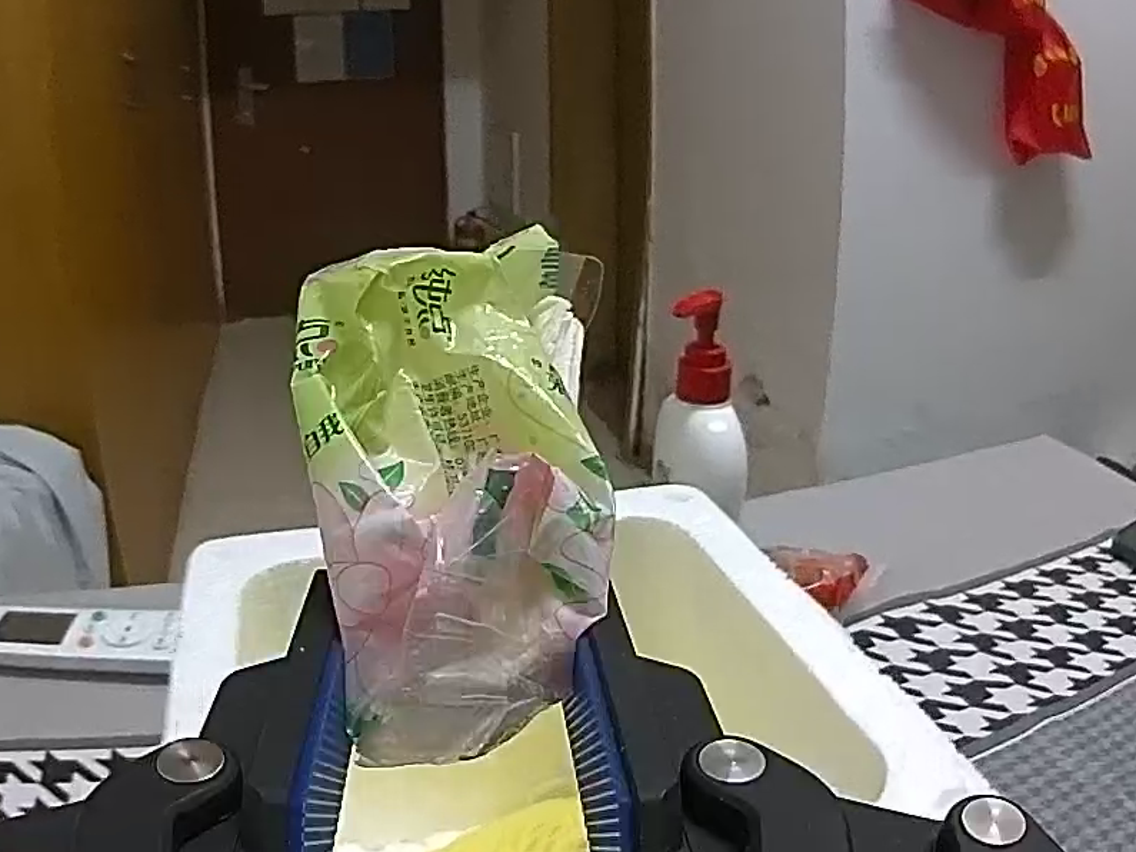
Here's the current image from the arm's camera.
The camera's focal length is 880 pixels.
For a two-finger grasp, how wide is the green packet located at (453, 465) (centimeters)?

The green packet located at (453, 465): about 3.8 cm.

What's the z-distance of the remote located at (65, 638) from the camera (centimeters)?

Maybe 45.2 cm.

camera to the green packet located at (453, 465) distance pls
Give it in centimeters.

Its depth is about 11.3 cm.

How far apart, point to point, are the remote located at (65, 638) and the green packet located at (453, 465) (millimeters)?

Around 431 mm.

